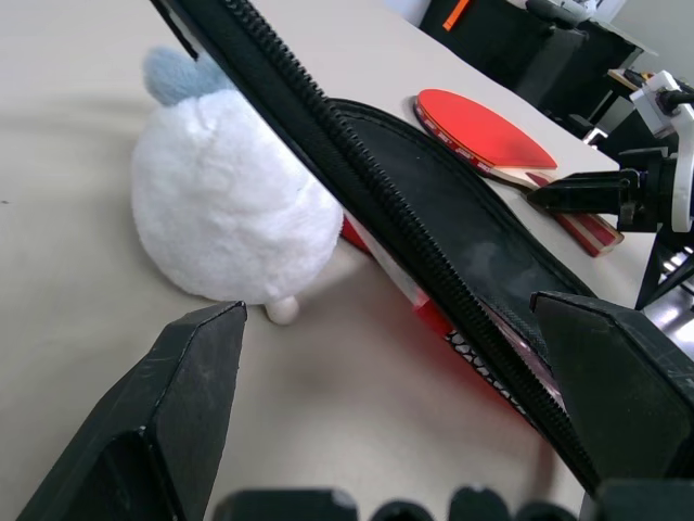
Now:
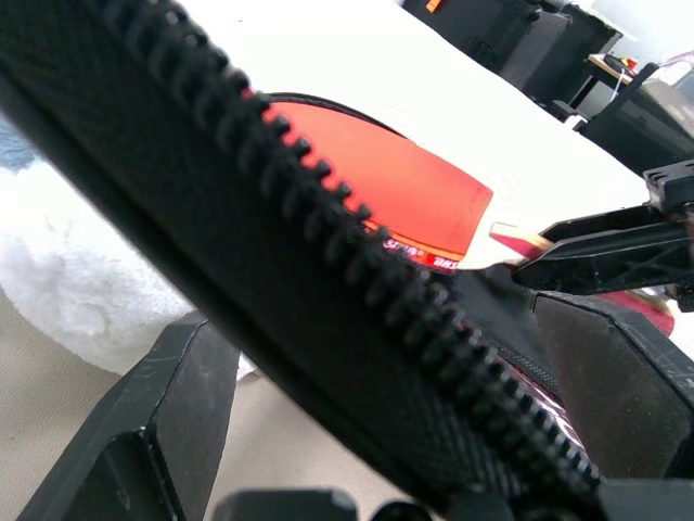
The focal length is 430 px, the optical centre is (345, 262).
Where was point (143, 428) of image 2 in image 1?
on the gripper
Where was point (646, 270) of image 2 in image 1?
moved
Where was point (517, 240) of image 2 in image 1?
moved
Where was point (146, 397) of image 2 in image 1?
on the gripper
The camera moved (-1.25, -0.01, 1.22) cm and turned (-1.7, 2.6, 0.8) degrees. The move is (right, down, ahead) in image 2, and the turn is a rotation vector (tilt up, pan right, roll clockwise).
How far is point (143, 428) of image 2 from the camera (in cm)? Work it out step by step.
Match in image 1: it moves with the camera, so can't triangulate
Depth by eye ≈ 5.8 cm
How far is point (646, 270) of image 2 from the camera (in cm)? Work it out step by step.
Match in image 1: it moved, so can't triangulate
Depth by eye ≈ 17.2 cm
